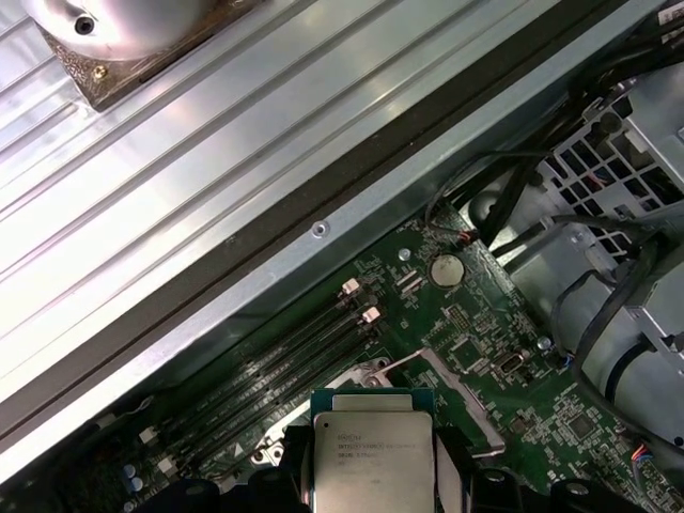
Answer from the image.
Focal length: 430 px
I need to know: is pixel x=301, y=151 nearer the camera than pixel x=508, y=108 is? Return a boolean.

False

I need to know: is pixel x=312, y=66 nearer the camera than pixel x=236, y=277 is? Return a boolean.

False

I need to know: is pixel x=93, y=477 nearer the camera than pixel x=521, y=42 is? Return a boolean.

False

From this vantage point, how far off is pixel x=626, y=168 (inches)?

8.3 in.

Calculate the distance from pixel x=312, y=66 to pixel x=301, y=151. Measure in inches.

2.4 in.

